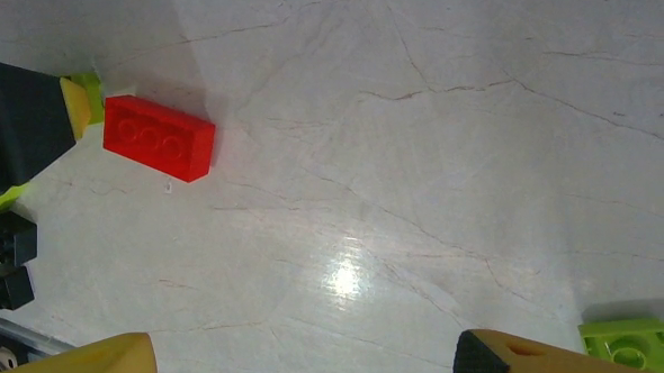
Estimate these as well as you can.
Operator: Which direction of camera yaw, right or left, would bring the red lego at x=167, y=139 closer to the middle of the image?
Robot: left
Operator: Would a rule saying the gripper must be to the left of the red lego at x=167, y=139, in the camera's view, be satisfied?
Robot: no
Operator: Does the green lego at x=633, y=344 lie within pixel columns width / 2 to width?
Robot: yes
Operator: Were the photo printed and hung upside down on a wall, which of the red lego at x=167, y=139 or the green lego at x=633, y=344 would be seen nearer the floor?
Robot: the red lego
